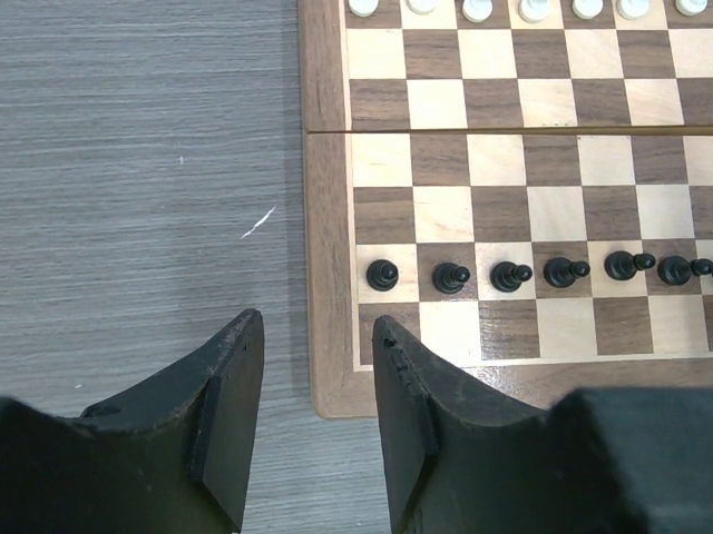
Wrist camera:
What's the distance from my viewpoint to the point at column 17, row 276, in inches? About 10 inches.
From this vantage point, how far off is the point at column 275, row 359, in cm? About 25 centimetres.
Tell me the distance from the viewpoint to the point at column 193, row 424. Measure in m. About 0.07 metres.
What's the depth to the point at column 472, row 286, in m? About 0.25 metres.
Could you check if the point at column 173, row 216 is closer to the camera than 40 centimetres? Yes.
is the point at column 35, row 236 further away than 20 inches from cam No.
